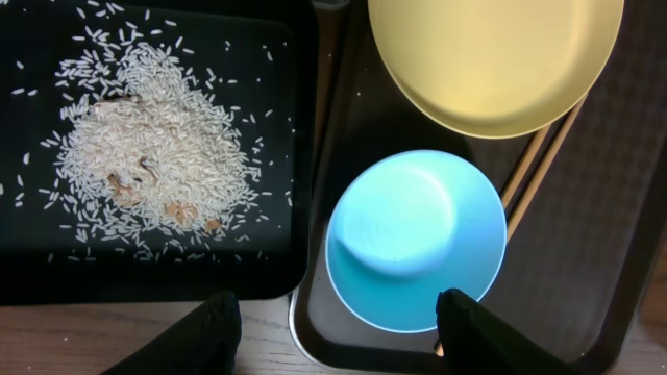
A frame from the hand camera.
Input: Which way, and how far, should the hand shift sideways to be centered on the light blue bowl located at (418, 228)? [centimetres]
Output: Around 6.4cm right.
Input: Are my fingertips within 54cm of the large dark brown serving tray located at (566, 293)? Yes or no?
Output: Yes
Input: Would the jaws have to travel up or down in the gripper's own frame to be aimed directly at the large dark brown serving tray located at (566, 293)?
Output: Move down.
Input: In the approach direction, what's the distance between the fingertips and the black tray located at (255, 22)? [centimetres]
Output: 17.3cm from the fingertips.
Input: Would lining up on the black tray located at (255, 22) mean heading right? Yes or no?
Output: No
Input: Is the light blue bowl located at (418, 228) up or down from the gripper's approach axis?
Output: You'd move down.
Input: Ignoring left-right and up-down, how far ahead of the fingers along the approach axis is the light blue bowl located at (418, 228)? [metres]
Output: 0.149m in the pointing direction.
